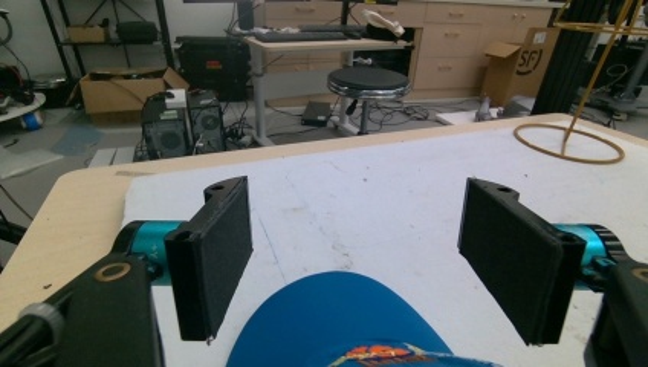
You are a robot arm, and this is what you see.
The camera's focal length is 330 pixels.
Query: Distance from the stool at (x=373, y=83) to the cap at (x=336, y=321)?
A. 43 inches
B. 88 inches
Result: A. 43 inches
Query: Could you check if the cap at (x=336, y=321) is closer to the camera than 16 inches?
A. No
B. Yes
Result: B. Yes
Query: Tell me: the stool at (x=373, y=83) or the point at (x=456, y=66), which is nearer the camera?
A. the point at (x=456, y=66)
B. the stool at (x=373, y=83)
Result: B. the stool at (x=373, y=83)
Query: If you measured straight from the point at (x=456, y=66) to the point at (x=58, y=150) with a ruler, what would you get?
A. 119 inches
B. 287 inches
C. 185 inches
Result: A. 119 inches
Query: Find the distance between the point at (x=48, y=318) and the camera.
A. 1 inch
B. 2 inches
Result: B. 2 inches
Query: Estimate how far from the lens the point at (x=58, y=150) is.
A. 37 inches
B. 74 inches
Result: B. 74 inches
